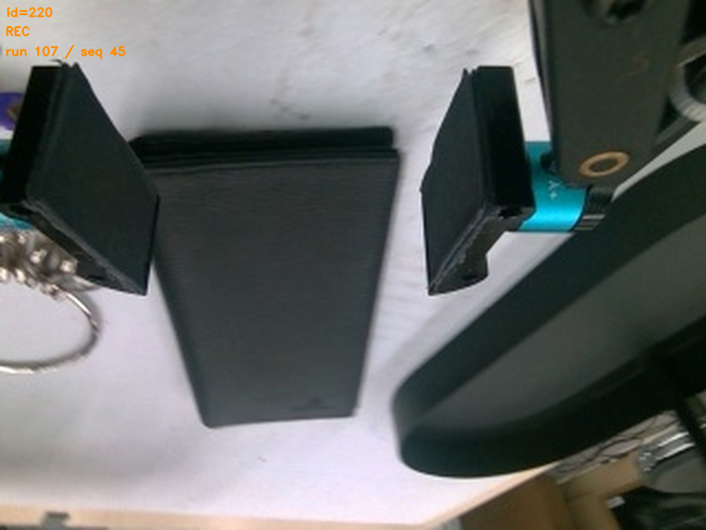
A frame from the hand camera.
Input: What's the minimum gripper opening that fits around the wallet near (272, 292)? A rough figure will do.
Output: ~9 cm
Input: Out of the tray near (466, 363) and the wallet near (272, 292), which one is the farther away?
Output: the tray
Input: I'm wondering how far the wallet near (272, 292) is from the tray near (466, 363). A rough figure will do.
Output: ~12 cm
